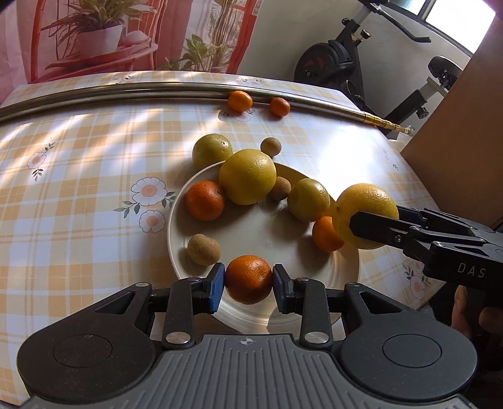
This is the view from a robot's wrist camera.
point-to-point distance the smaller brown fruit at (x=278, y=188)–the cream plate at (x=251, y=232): 5.8cm.
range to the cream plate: 23.7cm.
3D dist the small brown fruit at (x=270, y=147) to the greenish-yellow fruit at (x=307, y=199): 10.6cm.
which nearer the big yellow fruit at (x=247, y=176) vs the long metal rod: The big yellow fruit.
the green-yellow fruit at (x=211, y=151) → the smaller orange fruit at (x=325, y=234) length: 14.8cm.
